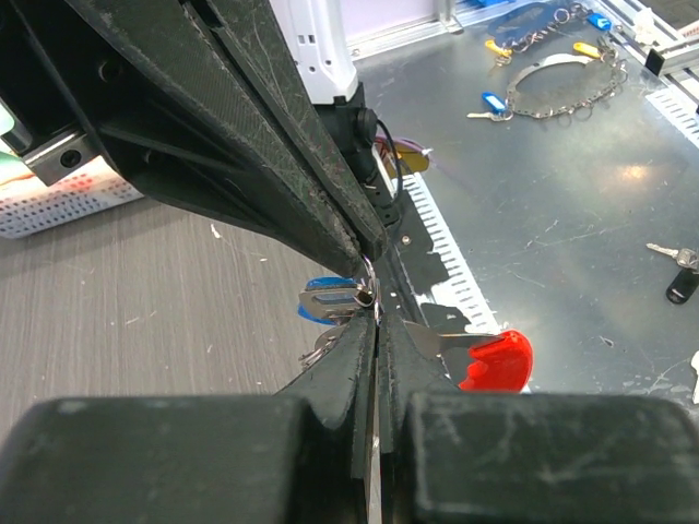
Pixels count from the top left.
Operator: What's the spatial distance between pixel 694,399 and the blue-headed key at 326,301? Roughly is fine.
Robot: Looks like 42 cm.
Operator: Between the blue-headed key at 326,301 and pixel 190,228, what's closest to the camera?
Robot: It looks like the blue-headed key at 326,301 is nearer.
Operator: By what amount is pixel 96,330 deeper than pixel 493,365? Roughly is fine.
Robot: 41 cm.
